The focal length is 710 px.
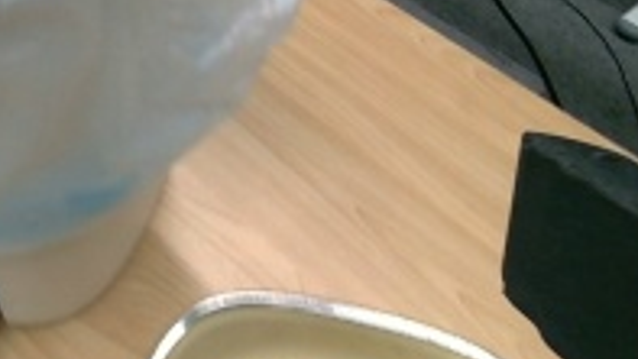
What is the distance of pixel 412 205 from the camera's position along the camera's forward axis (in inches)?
18.13

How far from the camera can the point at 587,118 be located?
152.5 centimetres

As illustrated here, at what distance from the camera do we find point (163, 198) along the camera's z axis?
420 mm

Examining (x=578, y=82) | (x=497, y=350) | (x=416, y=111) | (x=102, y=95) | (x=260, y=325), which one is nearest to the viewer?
(x=102, y=95)

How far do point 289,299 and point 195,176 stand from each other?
0.19 m

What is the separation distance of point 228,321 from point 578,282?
17.9 centimetres

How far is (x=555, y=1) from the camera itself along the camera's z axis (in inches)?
68.71

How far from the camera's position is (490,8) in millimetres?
1685

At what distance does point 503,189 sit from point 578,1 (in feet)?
4.68

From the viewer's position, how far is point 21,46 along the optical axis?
0.18 meters

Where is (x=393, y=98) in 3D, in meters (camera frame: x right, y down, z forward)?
(0.050, -0.058, 0.513)

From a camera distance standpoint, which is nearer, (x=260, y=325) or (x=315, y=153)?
(x=260, y=325)

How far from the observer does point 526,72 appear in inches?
61.97

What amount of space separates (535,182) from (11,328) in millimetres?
329

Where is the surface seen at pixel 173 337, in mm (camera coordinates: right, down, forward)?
(-49, 53, 236)

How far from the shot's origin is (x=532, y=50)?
1.62m

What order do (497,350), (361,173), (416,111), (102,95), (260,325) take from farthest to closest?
1. (416,111)
2. (361,173)
3. (497,350)
4. (260,325)
5. (102,95)

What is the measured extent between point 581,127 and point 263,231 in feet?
0.83

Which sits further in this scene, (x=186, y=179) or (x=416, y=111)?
(x=416, y=111)

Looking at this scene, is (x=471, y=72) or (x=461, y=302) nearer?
(x=461, y=302)

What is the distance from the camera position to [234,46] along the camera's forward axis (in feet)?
0.83

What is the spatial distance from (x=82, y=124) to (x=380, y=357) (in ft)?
0.44

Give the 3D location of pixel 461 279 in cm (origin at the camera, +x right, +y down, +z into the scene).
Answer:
(7.9, 5.7, 43.7)
